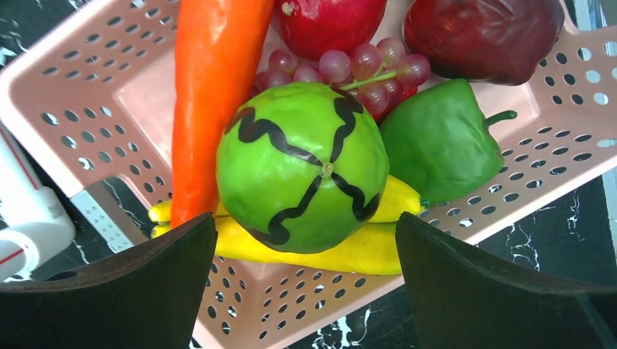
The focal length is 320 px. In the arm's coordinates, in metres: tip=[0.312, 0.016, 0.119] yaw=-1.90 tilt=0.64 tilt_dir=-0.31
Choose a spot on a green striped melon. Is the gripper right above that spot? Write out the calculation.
Green striped melon: at (302, 167)
Where the gripper would land: (305, 218)
Error right in the picture ≈ -0.001 m
Error up in the picture ≈ 0.030 m
Picture right, in the arm's axes = (cos(yaw), sin(yaw)) = (cos(-1.90), sin(-1.90)) = (-0.323, -0.946)
Picture up, in the arm's axes = (-sin(yaw), cos(yaw)) = (0.946, -0.323)
Move = error right * picture right + error up * picture up = -0.001 * (-0.323, -0.946) + 0.030 * (0.946, -0.323) = (0.029, -0.009) m
Goal = tip + move = (0.312, 0.016) + (0.029, -0.009) = (0.341, 0.007) m
Distance to move = sqrt(0.029^2 + (-0.009)^2) = 0.030 m
Lined up (within 0.02 m)? 0.030 >= 0.02, so no
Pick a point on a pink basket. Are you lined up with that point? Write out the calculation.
Pink basket: at (94, 95)
Where the gripper would land: (305, 218)
Error right in the picture ≈ -0.141 m
Error up in the picture ≈ 0.059 m
Picture right, in the arm's axes = (cos(yaw), sin(yaw)) = (cos(-1.90), sin(-1.90)) = (-0.323, -0.946)
Picture up, in the arm's axes = (-sin(yaw), cos(yaw)) = (0.946, -0.323)
Move = error right * picture right + error up * picture up = -0.141 * (-0.323, -0.946) + 0.059 * (0.946, -0.323) = (0.101, 0.114) m
Goal = tip + move = (0.312, 0.016) + (0.101, 0.114) = (0.413, 0.130) m
Distance to move = sqrt(0.101^2 + 0.114^2) = 0.152 m
Lined up (within 0.02 m)? 0.152 >= 0.02, so no
